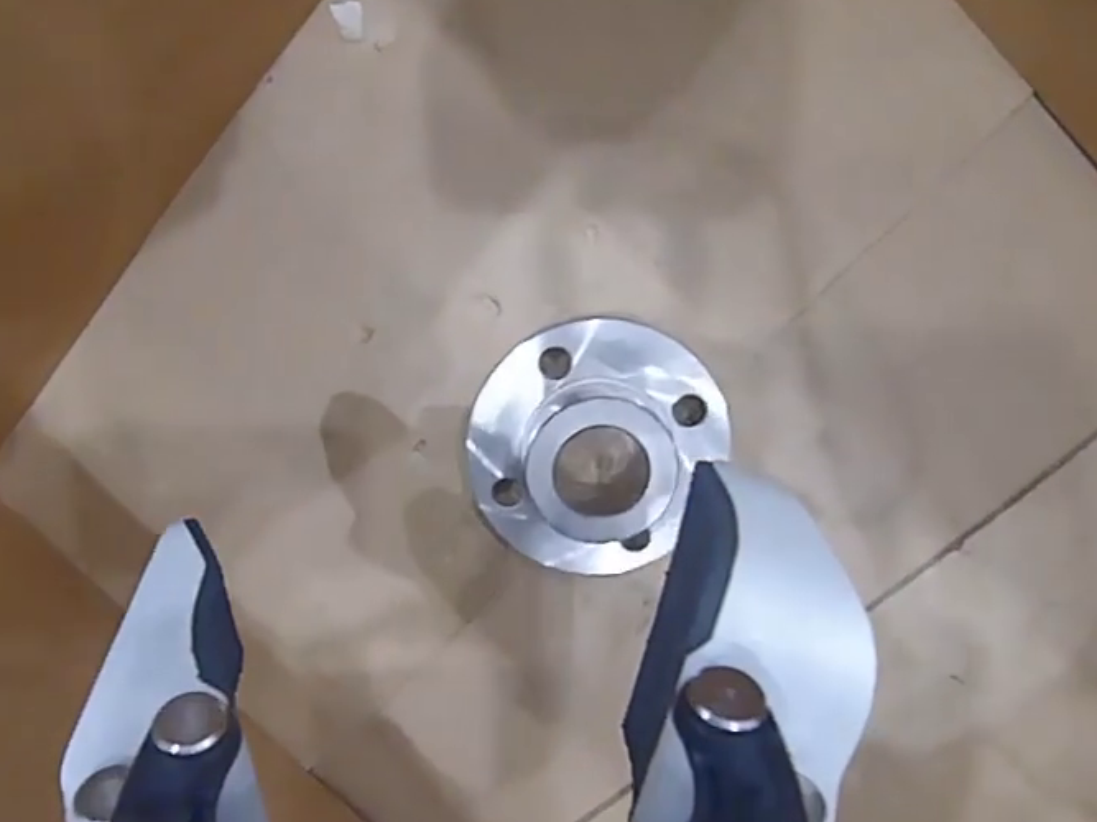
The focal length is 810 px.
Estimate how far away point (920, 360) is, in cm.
17.0
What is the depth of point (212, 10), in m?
0.134
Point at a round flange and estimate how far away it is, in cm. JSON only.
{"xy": [594, 424], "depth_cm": 17.6}
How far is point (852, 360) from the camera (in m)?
0.171
